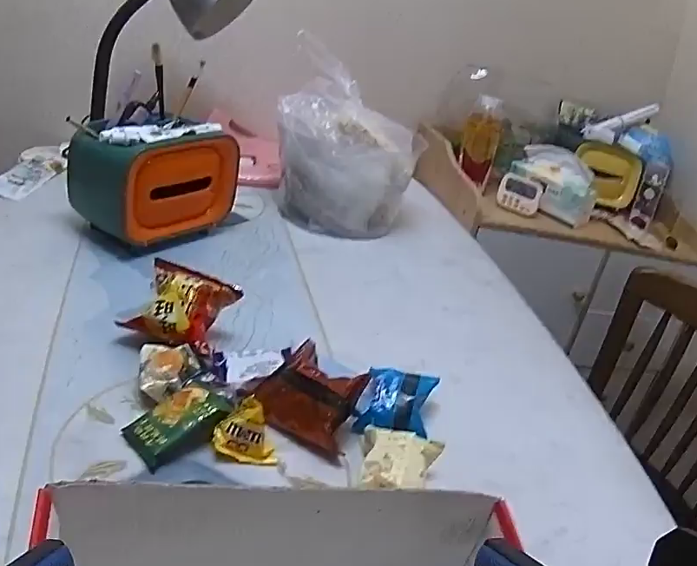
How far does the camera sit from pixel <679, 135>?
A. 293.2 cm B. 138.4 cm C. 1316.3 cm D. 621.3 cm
B. 138.4 cm
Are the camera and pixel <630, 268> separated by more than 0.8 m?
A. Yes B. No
A. Yes
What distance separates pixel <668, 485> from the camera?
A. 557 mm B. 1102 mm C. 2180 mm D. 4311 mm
B. 1102 mm
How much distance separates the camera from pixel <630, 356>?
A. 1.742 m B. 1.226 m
B. 1.226 m
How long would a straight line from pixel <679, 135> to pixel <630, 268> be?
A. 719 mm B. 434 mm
B. 434 mm
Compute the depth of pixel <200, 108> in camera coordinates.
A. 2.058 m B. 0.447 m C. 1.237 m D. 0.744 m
C. 1.237 m
